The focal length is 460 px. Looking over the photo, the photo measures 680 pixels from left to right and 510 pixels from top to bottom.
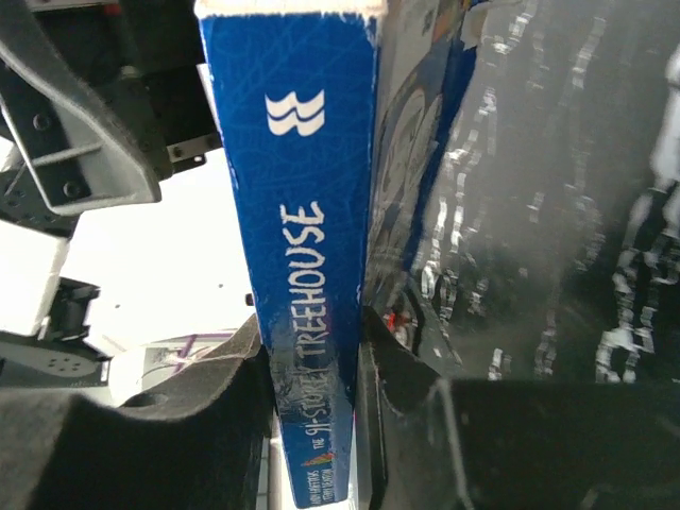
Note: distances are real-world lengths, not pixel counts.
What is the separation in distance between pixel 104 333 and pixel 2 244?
0.166 metres

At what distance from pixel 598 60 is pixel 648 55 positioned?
27 mm

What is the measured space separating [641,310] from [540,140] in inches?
4.00

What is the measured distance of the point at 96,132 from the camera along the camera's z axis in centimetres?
17.6

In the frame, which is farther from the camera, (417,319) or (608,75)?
(417,319)

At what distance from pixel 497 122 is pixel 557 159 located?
0.229ft

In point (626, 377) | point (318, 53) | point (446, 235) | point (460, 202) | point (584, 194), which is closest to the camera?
point (318, 53)

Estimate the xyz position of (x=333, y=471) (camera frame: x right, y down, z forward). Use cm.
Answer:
(-0.2, 7.3, 15.4)

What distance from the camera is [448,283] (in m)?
0.350

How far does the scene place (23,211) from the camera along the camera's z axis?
327mm

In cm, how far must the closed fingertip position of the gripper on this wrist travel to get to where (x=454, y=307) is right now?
21.2

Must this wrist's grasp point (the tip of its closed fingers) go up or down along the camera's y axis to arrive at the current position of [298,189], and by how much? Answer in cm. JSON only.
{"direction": "up", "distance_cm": 3.0}

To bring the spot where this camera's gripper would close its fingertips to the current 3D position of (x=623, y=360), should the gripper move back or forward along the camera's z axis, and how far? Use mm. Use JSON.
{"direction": "forward", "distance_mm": 21}

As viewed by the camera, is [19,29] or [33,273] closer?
[19,29]

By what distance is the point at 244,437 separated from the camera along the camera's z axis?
83 mm

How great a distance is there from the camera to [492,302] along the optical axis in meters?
0.278

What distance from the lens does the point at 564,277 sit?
0.207 m

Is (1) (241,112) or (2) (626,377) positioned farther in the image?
(2) (626,377)

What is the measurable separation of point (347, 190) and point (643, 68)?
14.9cm

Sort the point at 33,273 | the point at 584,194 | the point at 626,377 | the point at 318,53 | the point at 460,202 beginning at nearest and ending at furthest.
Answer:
the point at 318,53, the point at 626,377, the point at 584,194, the point at 460,202, the point at 33,273

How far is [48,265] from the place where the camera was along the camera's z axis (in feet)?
1.263

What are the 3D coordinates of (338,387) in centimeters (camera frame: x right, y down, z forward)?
(0.0, 3.5, 12.1)

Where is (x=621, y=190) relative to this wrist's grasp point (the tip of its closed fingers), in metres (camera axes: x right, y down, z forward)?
(0.114, -0.044, 0.025)

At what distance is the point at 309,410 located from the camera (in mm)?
127

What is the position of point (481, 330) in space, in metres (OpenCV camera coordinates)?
(0.090, 0.048, 0.293)

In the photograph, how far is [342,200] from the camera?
0.253ft

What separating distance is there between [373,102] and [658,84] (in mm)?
144
